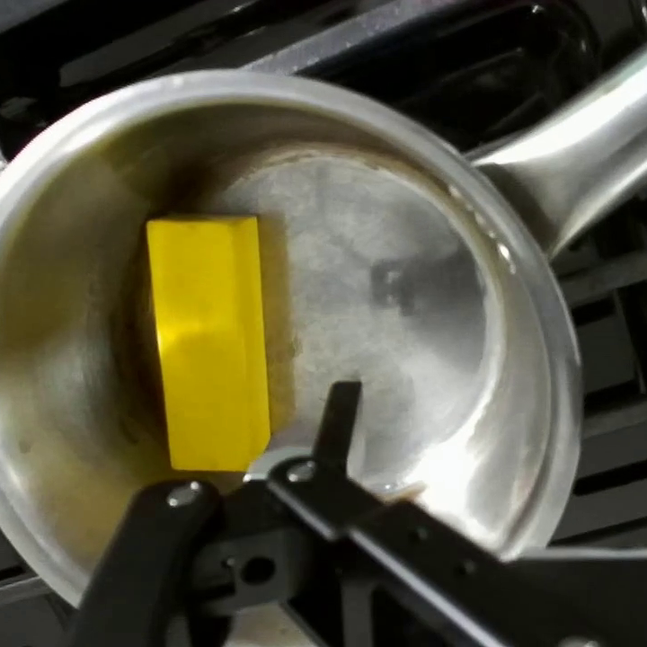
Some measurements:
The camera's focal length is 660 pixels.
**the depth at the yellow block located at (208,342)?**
Around 207 mm

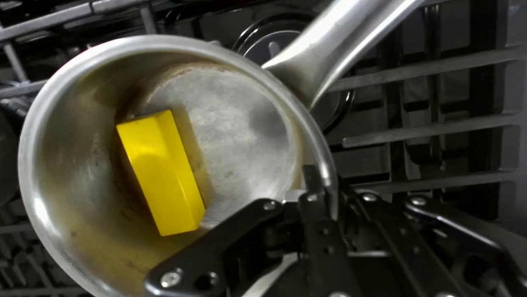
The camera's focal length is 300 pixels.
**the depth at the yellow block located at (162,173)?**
Around 199 mm

